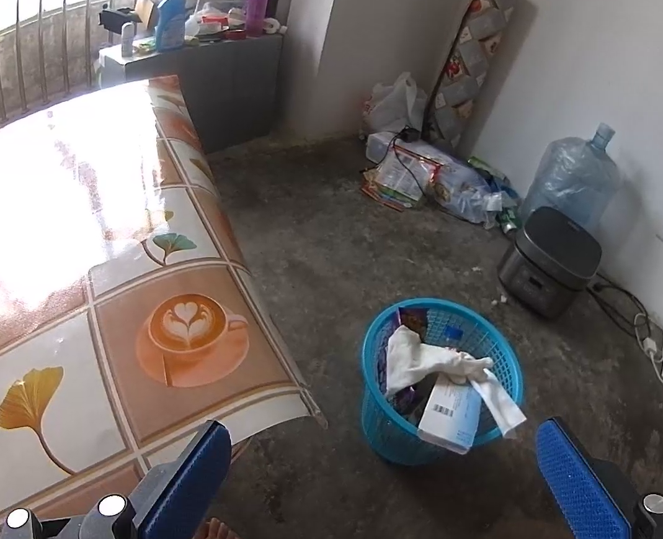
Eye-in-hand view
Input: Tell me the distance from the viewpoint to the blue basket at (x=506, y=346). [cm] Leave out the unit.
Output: 55.6
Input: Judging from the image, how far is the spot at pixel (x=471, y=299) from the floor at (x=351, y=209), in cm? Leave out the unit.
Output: 43.7
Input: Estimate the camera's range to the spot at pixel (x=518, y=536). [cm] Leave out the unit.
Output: 50.7
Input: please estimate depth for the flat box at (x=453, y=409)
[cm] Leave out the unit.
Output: 44.4
